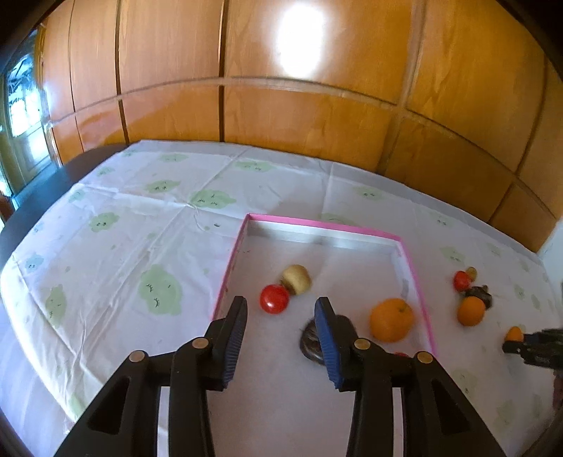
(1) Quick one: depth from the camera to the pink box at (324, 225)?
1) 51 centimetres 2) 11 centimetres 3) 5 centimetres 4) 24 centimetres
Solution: 4)
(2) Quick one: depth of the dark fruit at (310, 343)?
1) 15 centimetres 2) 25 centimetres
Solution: 1)
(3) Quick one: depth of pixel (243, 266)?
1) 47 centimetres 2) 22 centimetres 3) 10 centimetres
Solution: 2)
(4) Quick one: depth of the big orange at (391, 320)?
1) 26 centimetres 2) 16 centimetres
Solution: 2)
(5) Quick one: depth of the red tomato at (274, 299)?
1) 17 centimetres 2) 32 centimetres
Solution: 1)
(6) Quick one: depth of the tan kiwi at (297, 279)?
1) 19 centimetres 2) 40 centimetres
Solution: 1)
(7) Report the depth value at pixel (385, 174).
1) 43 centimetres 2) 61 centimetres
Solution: 1)
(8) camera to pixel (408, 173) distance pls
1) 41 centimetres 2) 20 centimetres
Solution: 1)
